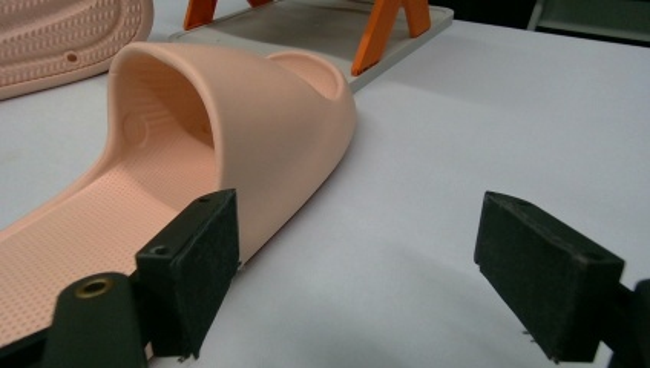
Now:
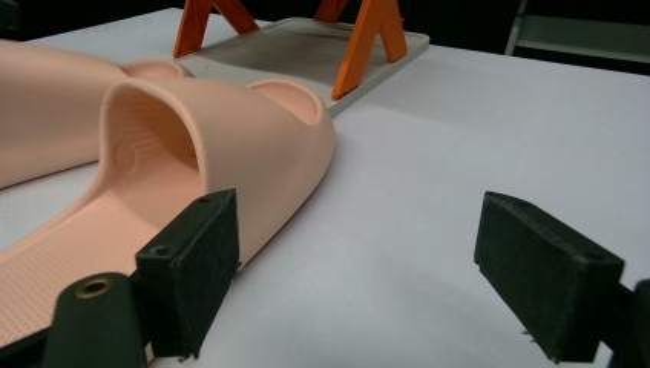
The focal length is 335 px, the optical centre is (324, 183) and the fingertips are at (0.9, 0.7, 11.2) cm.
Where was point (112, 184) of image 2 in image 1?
[121, 159]
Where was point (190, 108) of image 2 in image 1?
[206, 78]
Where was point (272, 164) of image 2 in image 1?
[292, 141]
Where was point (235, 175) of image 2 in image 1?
[252, 153]
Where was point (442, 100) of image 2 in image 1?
[467, 78]
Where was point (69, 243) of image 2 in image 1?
[76, 219]
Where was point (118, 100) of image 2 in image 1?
[127, 67]
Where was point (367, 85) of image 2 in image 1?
[388, 60]
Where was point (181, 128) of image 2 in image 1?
[196, 100]
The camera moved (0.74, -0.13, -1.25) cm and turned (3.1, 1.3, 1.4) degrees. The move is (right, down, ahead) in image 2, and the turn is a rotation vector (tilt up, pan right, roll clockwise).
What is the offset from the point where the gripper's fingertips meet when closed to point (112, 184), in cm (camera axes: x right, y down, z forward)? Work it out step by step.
Match in image 1: (121, 159)
Lens distortion: small
Corrected for the turn = (121, 159) rotated by (-3.1, -1.3, -1.4) degrees = (111, 182)
Shift in y = 182 - 184 = -2 px, too small to triangulate
Depth ~ 18.2 cm
Right of the camera = (x - centre x) * depth / focal length = (112 - 324) * 18.2 / 335 = -11.5 cm
Down from the camera = (y - centre y) * depth / focal length = (184 - 183) * 18.2 / 335 = 0.1 cm
Offset = (right, down, depth) - fingertips = (-11.5, 0.1, 18.2) - (0.9, 0.7, 11.2) = (-12.4, -0.6, 7.0) cm
Would the fingertips close on that exact spot? no
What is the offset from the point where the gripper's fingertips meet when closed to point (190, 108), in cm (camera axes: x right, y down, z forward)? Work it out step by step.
Match in image 1: (206, 78)
Lens distortion: small
Corrected for the turn = (206, 78) rotated by (-3.1, -1.3, -1.4) degrees = (197, 100)
Shift in y = 100 - 108 = -8 px, too small to triangulate
Depth ~ 14.9 cm
Right of the camera = (x - centre x) * depth / focal length = (190 - 324) * 14.9 / 335 = -6.0 cm
Down from the camera = (y - centre y) * depth / focal length = (108 - 183) * 14.9 / 335 = -3.3 cm
Offset = (right, down, depth) - fingertips = (-6.0, -3.3, 14.9) - (0.9, 0.7, 11.2) = (-6.9, -4.0, 3.7) cm
Would the fingertips close on that exact spot? no
